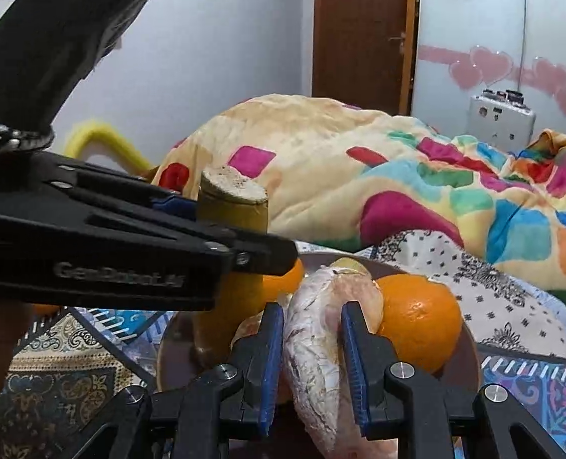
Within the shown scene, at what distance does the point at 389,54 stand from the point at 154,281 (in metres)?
2.686

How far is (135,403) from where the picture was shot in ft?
0.209

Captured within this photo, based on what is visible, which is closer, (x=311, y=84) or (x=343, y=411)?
(x=343, y=411)

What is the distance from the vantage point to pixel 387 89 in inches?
90.66

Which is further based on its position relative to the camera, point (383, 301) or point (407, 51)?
point (407, 51)

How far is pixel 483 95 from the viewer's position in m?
1.282

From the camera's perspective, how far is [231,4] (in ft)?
5.104

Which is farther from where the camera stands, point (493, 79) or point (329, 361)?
point (493, 79)

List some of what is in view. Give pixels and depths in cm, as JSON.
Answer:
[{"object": "plate", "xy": [471, 357], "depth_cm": 15.1}, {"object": "cylinder", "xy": [233, 201], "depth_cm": 13.2}, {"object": "pale pink peeled pomelo wedge", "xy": [318, 357], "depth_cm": 10.3}]

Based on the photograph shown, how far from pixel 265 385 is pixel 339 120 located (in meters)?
0.849

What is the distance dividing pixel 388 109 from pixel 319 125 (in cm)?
195.1

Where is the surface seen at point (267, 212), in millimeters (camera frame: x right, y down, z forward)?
(-8, -8, 148)

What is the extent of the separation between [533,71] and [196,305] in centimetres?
212.3

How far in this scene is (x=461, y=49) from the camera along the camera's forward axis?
1.431m

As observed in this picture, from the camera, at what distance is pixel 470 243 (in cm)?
38.8

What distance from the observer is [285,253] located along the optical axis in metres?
0.144

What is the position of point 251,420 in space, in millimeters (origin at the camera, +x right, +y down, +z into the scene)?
(-8, 45, 64)

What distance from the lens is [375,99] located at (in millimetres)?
2400
